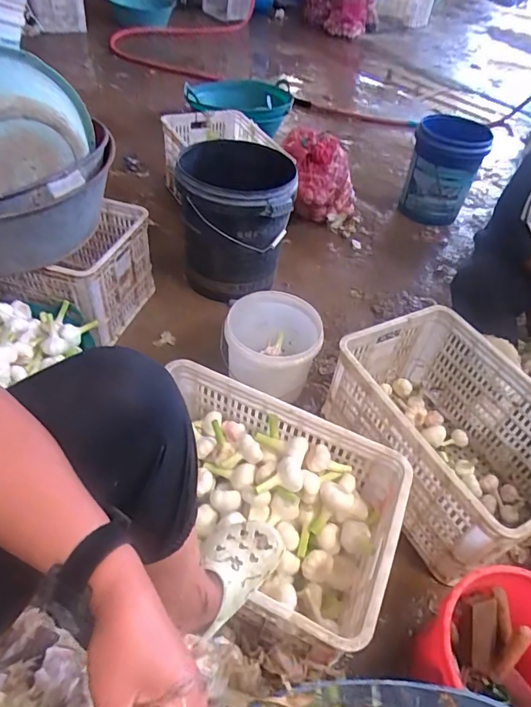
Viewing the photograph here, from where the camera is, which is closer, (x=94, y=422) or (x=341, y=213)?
(x=94, y=422)

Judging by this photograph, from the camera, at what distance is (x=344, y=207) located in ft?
6.70

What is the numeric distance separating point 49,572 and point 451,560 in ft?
2.87

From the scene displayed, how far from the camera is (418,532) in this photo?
103.5 cm

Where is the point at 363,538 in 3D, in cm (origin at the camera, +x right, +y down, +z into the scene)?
(18.8, 35.6, 88.4)

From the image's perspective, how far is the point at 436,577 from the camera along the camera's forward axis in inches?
39.59

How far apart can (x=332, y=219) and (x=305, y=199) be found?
0.21 meters

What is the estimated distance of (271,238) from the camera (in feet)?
4.64

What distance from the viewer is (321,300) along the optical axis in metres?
1.75

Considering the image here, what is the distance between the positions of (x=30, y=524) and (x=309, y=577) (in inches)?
26.02

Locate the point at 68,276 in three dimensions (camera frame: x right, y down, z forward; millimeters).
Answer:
(-513, -201, 1199)

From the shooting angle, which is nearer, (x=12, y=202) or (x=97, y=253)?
(x=12, y=202)

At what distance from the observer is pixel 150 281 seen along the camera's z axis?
1542 mm

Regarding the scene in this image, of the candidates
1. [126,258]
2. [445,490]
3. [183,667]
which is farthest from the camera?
[126,258]

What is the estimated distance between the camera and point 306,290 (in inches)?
69.62

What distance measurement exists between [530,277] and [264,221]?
0.79 metres

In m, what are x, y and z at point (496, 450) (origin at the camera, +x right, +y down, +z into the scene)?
(0.596, 0.250, 1.192)

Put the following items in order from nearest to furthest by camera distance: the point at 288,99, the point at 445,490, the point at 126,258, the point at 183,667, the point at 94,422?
1. the point at 183,667
2. the point at 94,422
3. the point at 445,490
4. the point at 126,258
5. the point at 288,99

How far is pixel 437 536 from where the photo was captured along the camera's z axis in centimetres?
97.7

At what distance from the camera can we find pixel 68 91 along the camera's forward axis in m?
1.08

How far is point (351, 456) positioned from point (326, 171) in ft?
4.26

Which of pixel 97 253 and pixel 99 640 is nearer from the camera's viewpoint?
pixel 99 640

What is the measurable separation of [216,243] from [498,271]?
2.928ft
